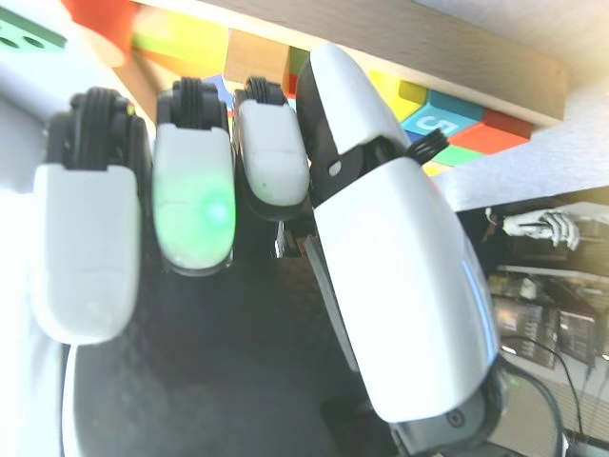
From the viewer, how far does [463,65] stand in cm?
12.9

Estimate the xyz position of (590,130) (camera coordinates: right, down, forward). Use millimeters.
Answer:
(191, -77, 191)

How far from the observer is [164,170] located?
6.1cm

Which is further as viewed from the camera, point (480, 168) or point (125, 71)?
point (480, 168)

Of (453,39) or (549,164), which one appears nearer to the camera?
(453,39)

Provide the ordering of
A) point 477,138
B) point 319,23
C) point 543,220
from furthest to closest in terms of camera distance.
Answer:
point 543,220, point 477,138, point 319,23

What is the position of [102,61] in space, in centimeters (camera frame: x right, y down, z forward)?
(-10.1, -9.1, 14.1)

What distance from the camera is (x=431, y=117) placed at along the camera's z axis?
0.150 meters

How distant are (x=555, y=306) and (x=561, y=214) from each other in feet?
3.359

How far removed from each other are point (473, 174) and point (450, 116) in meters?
0.205

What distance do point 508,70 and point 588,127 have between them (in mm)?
108

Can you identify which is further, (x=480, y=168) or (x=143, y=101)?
(x=480, y=168)

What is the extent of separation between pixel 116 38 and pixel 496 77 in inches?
6.83

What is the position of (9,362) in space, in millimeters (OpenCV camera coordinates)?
(-392, 155, 371)

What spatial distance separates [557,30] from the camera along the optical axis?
0.400ft

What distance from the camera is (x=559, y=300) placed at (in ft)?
4.982

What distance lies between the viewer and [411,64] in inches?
4.88

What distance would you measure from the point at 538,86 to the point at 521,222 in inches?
39.07

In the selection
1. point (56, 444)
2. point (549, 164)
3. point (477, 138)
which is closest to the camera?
point (477, 138)

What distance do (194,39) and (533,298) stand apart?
6.872 ft

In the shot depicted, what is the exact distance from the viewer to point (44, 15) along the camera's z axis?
16.2 centimetres

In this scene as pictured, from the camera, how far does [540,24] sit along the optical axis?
4.75 inches

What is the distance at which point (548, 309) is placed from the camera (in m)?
1.586
